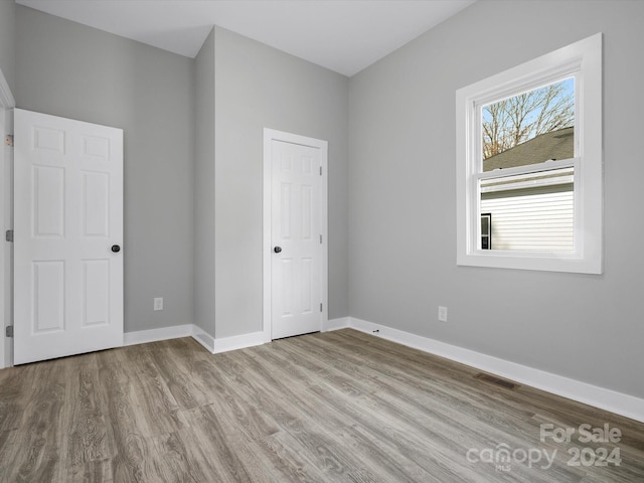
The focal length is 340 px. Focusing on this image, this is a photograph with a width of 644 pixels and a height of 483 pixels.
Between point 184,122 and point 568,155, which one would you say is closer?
point 568,155

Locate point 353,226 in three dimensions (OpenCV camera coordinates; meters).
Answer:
(0.39, -0.18, 4.11)

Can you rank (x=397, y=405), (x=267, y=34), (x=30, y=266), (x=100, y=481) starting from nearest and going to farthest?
(x=100, y=481) → (x=397, y=405) → (x=30, y=266) → (x=267, y=34)

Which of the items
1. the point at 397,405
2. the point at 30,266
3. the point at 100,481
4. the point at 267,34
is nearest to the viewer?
the point at 100,481

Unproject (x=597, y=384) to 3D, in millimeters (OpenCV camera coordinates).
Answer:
(1740, 906, 2131)

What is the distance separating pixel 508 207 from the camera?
2715 millimetres

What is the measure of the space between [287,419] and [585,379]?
6.32 feet

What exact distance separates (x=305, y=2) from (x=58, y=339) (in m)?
3.59

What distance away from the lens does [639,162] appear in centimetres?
198

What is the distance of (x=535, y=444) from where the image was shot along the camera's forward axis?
5.68 feet

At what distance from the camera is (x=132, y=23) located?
123 inches

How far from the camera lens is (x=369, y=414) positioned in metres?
2.04

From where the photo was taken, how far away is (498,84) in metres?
2.64

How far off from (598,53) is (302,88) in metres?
2.61

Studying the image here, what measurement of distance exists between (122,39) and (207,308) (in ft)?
9.13

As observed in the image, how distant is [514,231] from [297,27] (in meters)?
2.69

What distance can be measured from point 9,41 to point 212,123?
1.61 m

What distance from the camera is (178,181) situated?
366cm

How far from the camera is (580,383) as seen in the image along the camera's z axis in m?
2.20

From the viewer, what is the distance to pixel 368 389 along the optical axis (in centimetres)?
236

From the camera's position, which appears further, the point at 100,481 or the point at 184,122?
the point at 184,122

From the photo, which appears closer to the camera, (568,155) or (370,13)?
(568,155)

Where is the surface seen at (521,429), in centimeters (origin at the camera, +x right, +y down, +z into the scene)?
(111, 104, 187)
